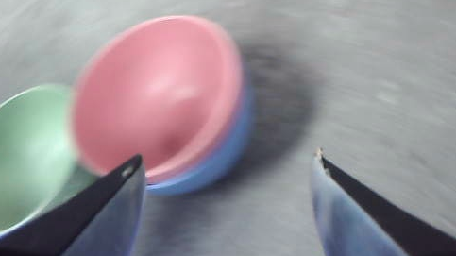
sideways offset of the red bowl located at column 159, row 94 from fingertips - 67 millimeters left
gripper advance to level with the green bowl located at column 8, row 162 - 264 millimeters
the green bowl located at column 8, row 162 left-right relation to gripper - Left
tool tip to the red bowl located at column 159, row 94 along axis - 265 millimeters
